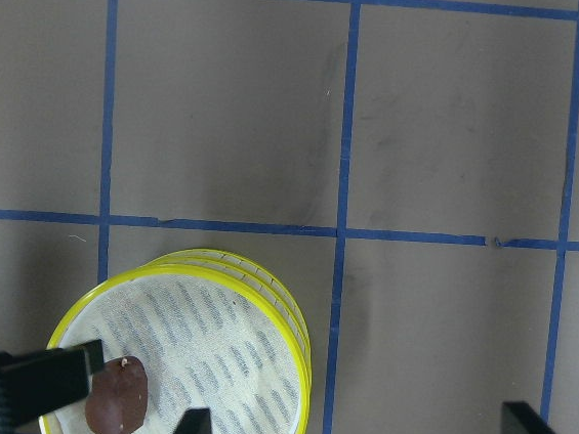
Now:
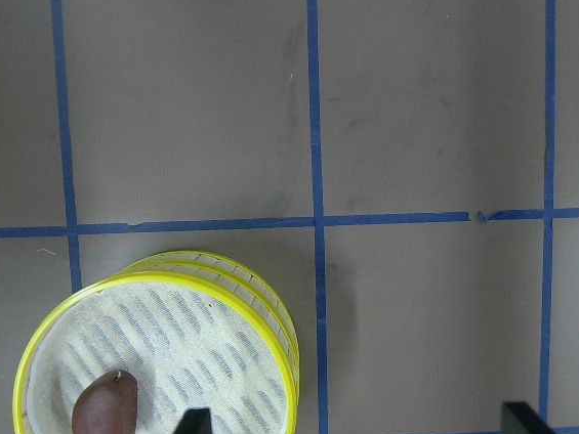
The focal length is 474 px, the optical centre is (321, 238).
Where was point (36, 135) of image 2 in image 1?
[80, 126]
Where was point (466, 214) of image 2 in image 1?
[483, 239]
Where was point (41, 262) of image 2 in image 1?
[71, 248]
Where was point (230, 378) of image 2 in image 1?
[245, 375]
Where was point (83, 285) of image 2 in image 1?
[109, 273]
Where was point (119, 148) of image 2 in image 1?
[157, 146]
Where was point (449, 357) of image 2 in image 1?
[455, 376]
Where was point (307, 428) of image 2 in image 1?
[311, 432]
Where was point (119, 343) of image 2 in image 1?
[143, 331]
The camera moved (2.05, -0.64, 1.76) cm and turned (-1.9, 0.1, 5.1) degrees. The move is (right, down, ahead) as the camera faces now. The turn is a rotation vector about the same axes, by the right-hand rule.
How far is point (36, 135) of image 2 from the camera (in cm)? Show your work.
Match in image 1: (80, 126)
Lens distortion: small
With the camera's turn undone = (80, 126) rotated by (1.9, -0.1, -5.1) degrees = (67, 131)
Parallax in x = 67 - 36 = 31 px
Pixels from centre = 67 - 321 = -254 px
Depth = (focal length × move right - pixels from centre × move ahead) / parallax = (474 × 2.05 - (-254) × 1.76) / 31 = (971.7 - (-447.04)) / 31 = 1418.74 / 31 = 45.8 cm
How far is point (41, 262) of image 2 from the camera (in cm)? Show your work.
Match in image 1: (71, 248)
Lens distortion: small
With the camera's turn undone = (71, 248) rotated by (1.9, -0.1, -5.1) degrees = (71, 255)
Parallax in x = 71 - 41 = 30 px
Pixels from centre = 71 - 321 = -250 px
Depth = (focal length × move right - pixels from centre × move ahead) / parallax = (474 × 2.05 - (-250) × 1.76) / 30 = (971.7 - (-440)) / 30 = 1411.7 / 30 = 47.1 cm
